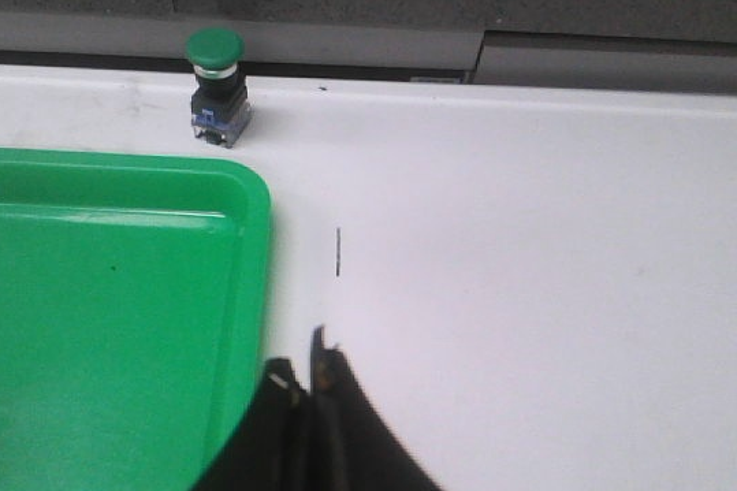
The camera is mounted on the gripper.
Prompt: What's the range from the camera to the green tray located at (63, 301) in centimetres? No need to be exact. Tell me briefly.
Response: 39 centimeters from the camera.

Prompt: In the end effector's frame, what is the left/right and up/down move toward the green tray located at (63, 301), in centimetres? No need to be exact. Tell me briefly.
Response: The gripper should go 14 centimeters left and 11 centimeters down.

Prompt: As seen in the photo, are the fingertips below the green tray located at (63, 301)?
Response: Yep.

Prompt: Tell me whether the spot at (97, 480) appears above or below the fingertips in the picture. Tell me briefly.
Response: The spot at (97, 480) appears below the fingertips in the picture.

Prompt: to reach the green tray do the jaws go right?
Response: nope

